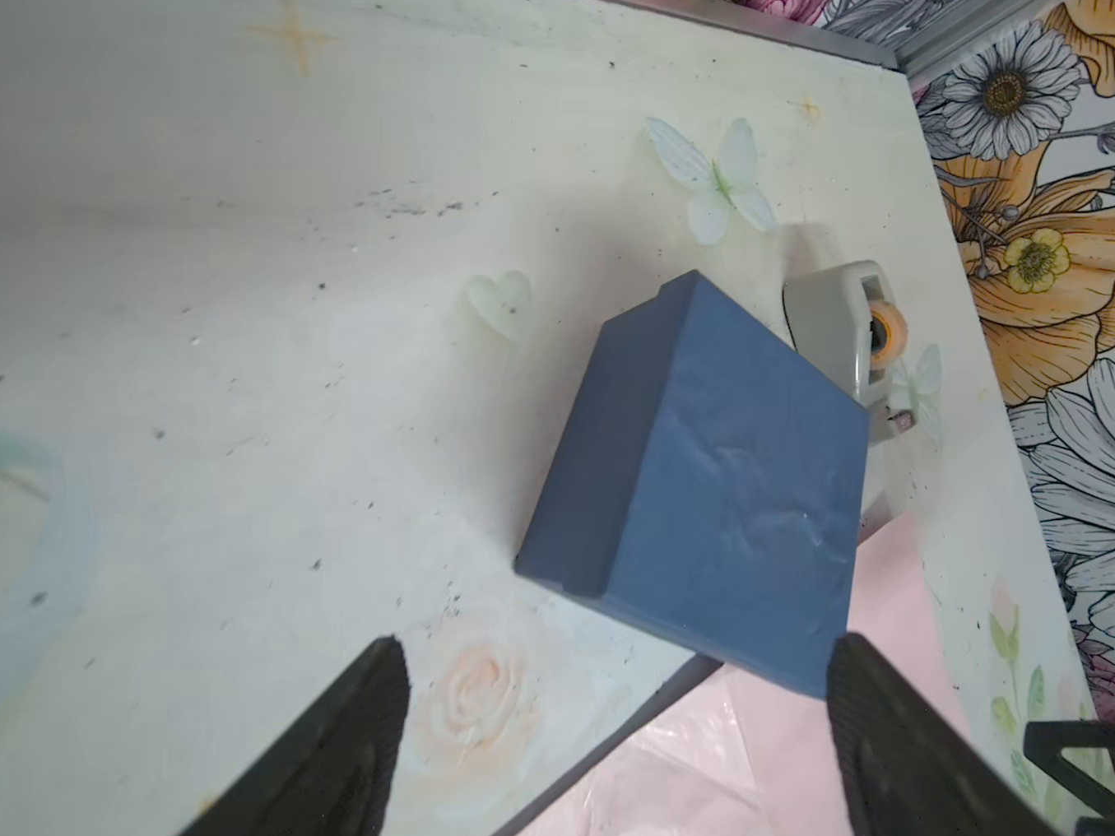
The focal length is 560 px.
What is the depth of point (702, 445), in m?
0.22
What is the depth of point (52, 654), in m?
0.16
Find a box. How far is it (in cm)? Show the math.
Position in the image: (705, 479)
Endpoints: (666, 640), (778, 338)
Span in pixels = sqrt((778 - 666)^2 + (640 - 338)^2) = 322 px
True span: about 13.2 cm
Depth = focal length * true span / span in pixels = 560 * 13.2 / 322 = 23.0 cm
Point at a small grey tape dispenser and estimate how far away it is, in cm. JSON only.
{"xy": [842, 332], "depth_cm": 36.2}
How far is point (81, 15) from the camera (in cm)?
19.8
